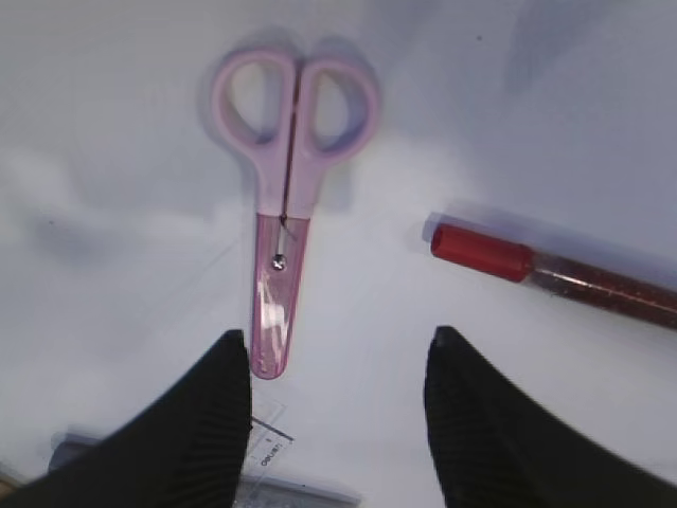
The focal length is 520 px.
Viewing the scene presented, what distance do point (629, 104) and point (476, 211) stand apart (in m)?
0.060

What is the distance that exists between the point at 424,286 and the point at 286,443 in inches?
3.64

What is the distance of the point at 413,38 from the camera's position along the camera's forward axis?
0.533 feet

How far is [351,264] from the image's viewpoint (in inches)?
7.59

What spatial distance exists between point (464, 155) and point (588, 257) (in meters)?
0.064

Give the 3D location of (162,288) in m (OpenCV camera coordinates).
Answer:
(-0.065, 0.013, 0.194)

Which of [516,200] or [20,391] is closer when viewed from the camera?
[516,200]

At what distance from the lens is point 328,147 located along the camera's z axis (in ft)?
0.572

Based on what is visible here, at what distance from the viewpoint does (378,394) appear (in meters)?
0.217

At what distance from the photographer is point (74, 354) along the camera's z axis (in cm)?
20.4

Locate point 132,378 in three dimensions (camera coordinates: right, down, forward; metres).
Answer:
(-0.081, 0.049, 0.210)

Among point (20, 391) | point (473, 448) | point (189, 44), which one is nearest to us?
point (473, 448)

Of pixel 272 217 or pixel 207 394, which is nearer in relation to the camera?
pixel 207 394

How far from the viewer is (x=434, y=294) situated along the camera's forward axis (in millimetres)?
199

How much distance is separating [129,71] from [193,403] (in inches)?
4.72

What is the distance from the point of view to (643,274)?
19.8cm

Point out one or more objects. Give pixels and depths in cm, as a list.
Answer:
- red glue tube (551, 273): 18.6 cm

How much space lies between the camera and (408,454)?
231mm
